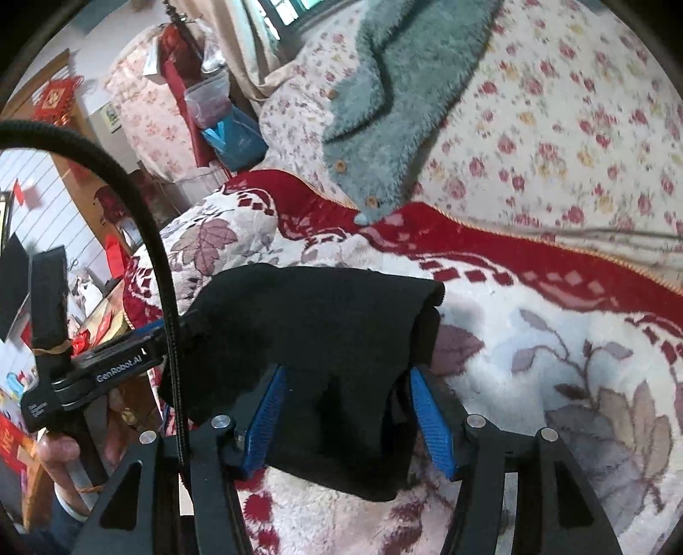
Prompt: Out of point (196, 119) and point (250, 311), which one is the farther away?
Response: point (196, 119)

Prompt: Out of point (357, 175) and point (450, 365), which one is the farther away?
Response: point (357, 175)

Prompt: Out of point (418, 225) and point (551, 186), which one is the farther away?
Response: point (418, 225)

Prompt: the depth at point (343, 347) (centimetres)? Leave out the unit.
Response: 15.3

Prompt: What distance is there between point (450, 365) and point (196, 119) (centimetres)? Leave out the unit.
Response: 107.2

